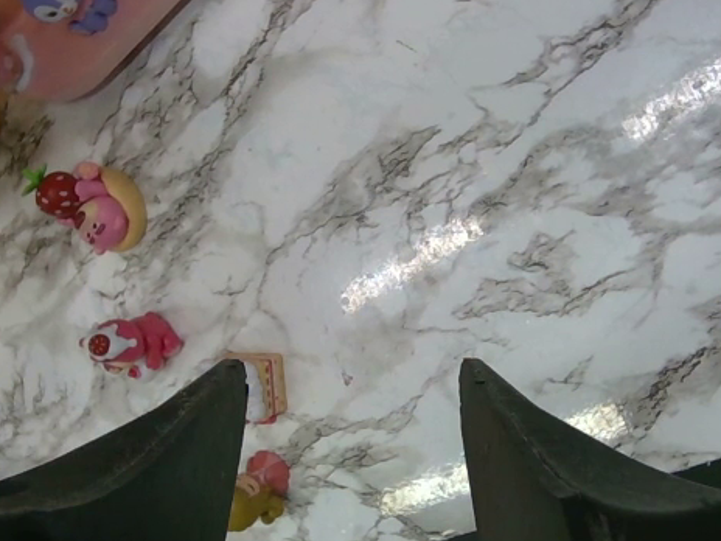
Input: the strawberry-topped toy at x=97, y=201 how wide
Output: 4.7 cm
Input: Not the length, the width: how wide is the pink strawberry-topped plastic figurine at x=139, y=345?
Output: 5.1 cm
